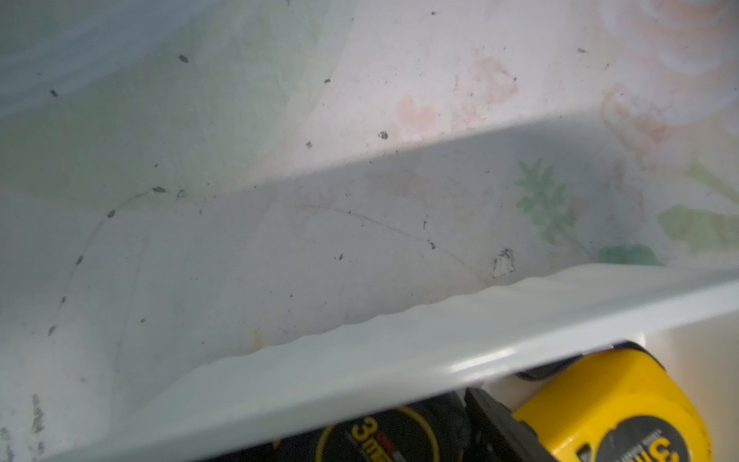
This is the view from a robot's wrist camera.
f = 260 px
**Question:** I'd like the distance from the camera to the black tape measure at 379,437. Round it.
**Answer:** 8cm

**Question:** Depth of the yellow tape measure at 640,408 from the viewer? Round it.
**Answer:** 9cm

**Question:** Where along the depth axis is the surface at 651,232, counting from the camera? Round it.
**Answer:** 11cm

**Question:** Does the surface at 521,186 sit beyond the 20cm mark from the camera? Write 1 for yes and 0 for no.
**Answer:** 0

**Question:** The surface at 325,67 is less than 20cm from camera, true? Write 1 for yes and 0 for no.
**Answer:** 1

